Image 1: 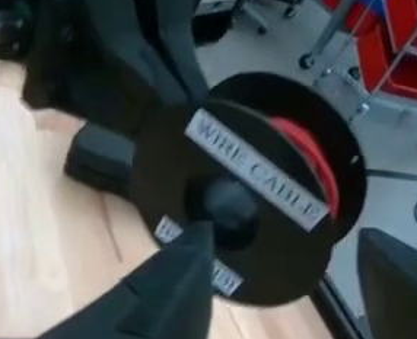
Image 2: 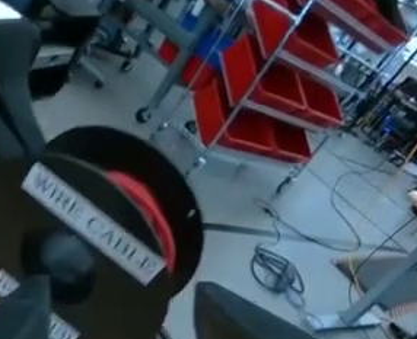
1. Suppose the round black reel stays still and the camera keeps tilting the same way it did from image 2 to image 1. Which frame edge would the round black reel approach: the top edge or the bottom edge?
The top edge.
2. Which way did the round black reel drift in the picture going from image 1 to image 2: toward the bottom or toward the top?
Toward the bottom.
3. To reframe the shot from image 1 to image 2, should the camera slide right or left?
Right.
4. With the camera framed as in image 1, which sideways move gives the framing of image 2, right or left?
Right.
